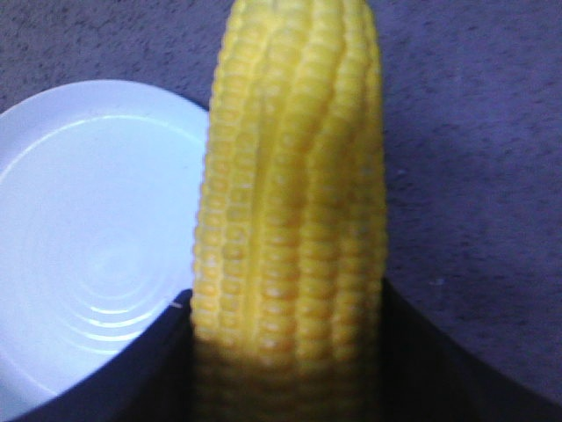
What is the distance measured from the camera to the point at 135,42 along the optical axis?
0.844 ft

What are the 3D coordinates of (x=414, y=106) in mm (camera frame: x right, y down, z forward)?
(75, -52, 239)

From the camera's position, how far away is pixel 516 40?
24.3cm

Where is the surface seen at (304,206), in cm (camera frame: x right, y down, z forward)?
(0.5, 0.1, 9.1)

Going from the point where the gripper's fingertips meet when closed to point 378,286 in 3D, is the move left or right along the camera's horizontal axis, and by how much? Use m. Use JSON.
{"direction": "right", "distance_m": 0.020}

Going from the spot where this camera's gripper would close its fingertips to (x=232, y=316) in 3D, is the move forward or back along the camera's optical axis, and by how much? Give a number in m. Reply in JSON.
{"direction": "back", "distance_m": 0.027}

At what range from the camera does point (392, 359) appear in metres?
0.096

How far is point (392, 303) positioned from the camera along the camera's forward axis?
0.319 ft

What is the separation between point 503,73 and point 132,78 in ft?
0.686

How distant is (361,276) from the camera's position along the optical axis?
0.093 m

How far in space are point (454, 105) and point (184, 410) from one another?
22.1cm

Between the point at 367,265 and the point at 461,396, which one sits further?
the point at 367,265

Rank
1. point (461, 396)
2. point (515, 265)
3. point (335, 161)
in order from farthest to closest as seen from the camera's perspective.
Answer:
point (515, 265), point (335, 161), point (461, 396)

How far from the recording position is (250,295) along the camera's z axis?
8.9 centimetres

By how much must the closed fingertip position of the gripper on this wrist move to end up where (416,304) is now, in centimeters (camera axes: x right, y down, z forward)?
(6.7, 2.1, 10.4)

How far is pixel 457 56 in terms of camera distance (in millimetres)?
243

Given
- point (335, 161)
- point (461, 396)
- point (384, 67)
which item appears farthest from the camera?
point (384, 67)

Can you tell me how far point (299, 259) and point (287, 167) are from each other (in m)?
0.020

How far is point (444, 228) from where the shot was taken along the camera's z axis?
8.91 inches

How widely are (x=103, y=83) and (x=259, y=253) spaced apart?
7.08 inches

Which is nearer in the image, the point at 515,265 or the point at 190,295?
the point at 190,295

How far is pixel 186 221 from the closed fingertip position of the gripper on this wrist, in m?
0.127

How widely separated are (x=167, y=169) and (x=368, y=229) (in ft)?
0.534

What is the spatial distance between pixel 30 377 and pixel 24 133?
0.129 m

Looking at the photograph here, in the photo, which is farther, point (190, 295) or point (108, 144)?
point (108, 144)

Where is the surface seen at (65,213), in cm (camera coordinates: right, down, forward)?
(-11.5, 0.7, 23.6)

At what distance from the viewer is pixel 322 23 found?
0.098m
